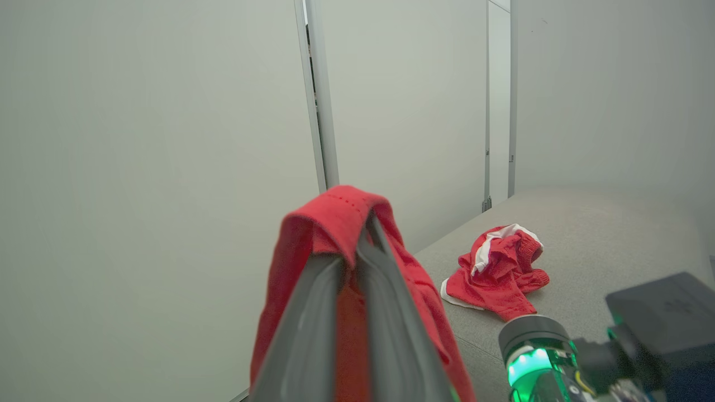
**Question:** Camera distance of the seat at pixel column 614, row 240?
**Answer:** 64.1 centimeters

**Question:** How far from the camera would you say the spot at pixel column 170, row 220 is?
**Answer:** 53.3 centimeters

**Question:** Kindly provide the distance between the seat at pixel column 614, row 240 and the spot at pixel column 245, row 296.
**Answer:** 90.6 centimeters

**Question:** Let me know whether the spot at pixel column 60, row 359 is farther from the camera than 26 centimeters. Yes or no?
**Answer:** Yes

